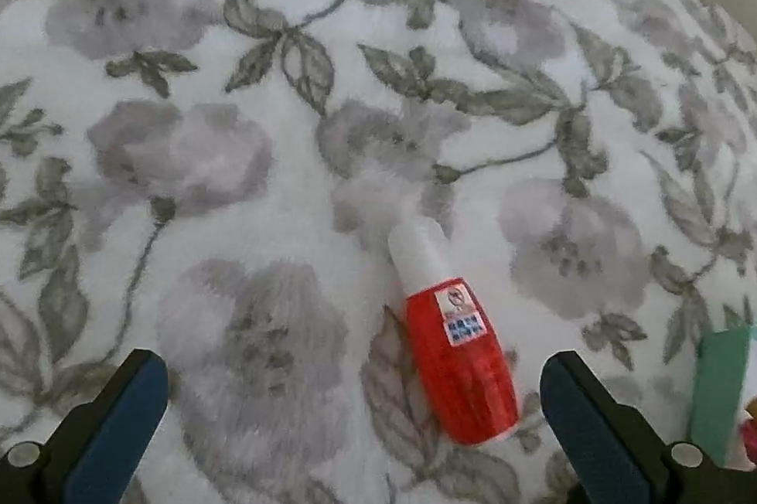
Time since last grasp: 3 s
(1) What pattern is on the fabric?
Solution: Grey flowers and leaves
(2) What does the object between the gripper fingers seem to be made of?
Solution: It seems to be made of plastic.
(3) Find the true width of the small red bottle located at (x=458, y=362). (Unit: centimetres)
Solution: Around 2.6 centimetres, I'd say.
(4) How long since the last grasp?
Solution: It has been 3 s since the last grasp.
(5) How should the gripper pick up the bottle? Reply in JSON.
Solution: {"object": "bottle", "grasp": "close the fingers around the middle of the body", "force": "gentle", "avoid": "pulling on the cap"}
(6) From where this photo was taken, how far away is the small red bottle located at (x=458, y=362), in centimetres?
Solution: Its depth is about 13.6 centimetres.
